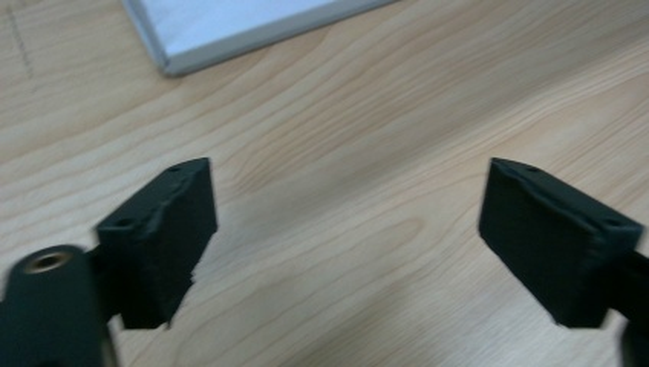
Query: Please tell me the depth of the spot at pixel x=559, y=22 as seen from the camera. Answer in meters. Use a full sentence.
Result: The distance between the lens and the spot at pixel x=559, y=22 is 0.225 meters.
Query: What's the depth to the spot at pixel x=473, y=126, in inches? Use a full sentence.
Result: The camera is separated from the spot at pixel x=473, y=126 by 6.8 inches.
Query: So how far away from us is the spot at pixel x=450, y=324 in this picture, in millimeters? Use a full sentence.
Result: From the lens, the spot at pixel x=450, y=324 is about 124 millimeters away.
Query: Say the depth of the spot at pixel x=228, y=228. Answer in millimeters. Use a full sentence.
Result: Along the camera's viewing axis, the spot at pixel x=228, y=228 is 137 millimeters out.
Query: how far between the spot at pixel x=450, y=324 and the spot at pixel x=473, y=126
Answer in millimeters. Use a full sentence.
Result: distance from the spot at pixel x=450, y=324 to the spot at pixel x=473, y=126 is roughly 101 millimeters
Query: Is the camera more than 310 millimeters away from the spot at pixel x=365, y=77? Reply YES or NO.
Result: NO
